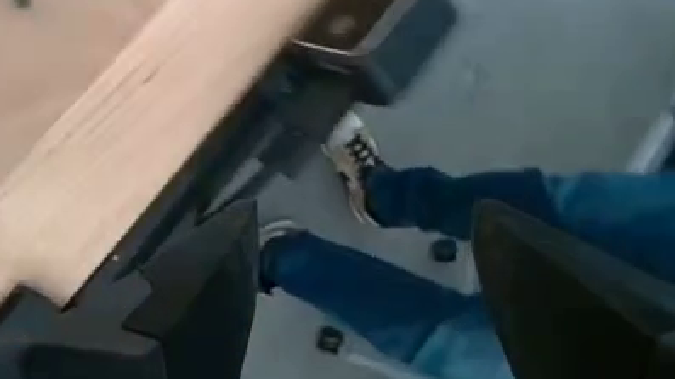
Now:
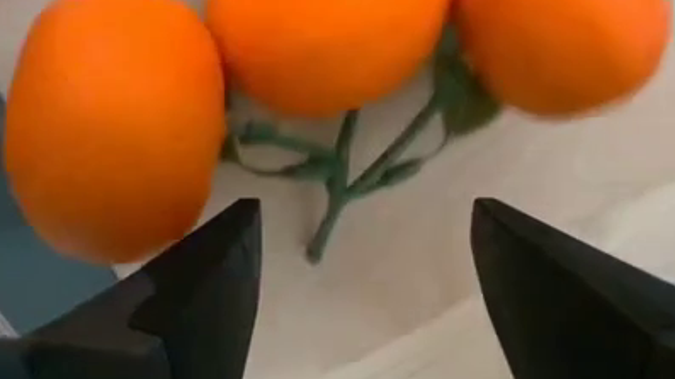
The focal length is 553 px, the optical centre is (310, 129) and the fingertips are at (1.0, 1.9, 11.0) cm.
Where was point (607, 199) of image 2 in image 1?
out of view
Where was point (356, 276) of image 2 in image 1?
[65, 4]
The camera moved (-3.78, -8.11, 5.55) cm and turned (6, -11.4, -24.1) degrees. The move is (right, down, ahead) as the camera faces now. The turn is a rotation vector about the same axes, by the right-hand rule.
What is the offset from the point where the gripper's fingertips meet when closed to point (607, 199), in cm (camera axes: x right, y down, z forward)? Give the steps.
In image 1: out of view, so can't triangulate
Estimated depth ≈ 15.7 cm
Right of the camera = (x - centre x) × depth / focal length = (607 - 310) × 15.7 / 553 = 8.4 cm
Down from the camera = (y - centre y) × depth / focal length = (199 - 129) × 15.7 / 553 = 2.0 cm
From the fingertips = (right, down, depth) - fingertips = (8.4, 2.0, 15.7) - (1.0, 1.9, 11.0) = (7.4, 0.1, 4.7) cm
Between the fingers? no
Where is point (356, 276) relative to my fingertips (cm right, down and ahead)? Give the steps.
In image 1: (65, 4)
Lens distortion: small
Without the rotation = (65, 4) rotated by (-6, 11.4, 24.1) degrees = (242, 7)
Disparity in y = 7 - 276 = -269 px
Pixels from centre = 7 - 129 = -122 px
Depth = (focal length × move down - pixels from centre × move ahead) / disparity = (553 × (-8.11) - (-122) × 5.55) / (-269) = (-4484.83 - (-677.1)) / (-269) = -3807.73 / (-269) = 14.2 cm
Right of the camera = (x - centre x) × depth / focal length = (356 - 310) × 14.2 / 553 = 1.2 cm
Down from the camera = (y - centre y) × depth / focal length = (276 - 129) × 14.2 / 553 = 3.8 cm
From the fingertips = (right, down, depth) - fingertips = (1.2, 3.8, 14.2) - (1.0, 1.9, 11.0) = (0.2, 1.9, 3.2) cm
Between the fingers? no
